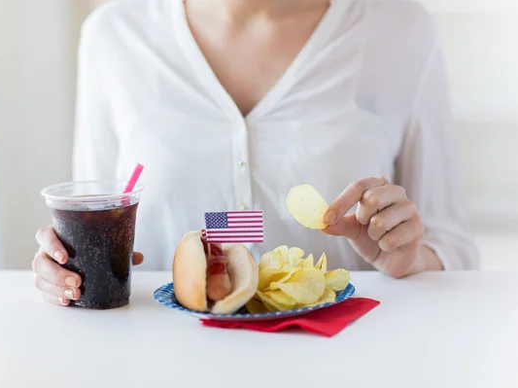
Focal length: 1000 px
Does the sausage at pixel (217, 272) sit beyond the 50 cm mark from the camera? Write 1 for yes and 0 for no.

1

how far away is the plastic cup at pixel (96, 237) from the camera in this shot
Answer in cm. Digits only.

94.0

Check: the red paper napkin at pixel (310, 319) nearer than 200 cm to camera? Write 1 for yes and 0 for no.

1

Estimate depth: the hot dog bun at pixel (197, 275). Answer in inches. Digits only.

35.4

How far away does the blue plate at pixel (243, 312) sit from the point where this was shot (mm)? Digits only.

921

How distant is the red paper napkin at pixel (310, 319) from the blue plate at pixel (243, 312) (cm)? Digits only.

6.2

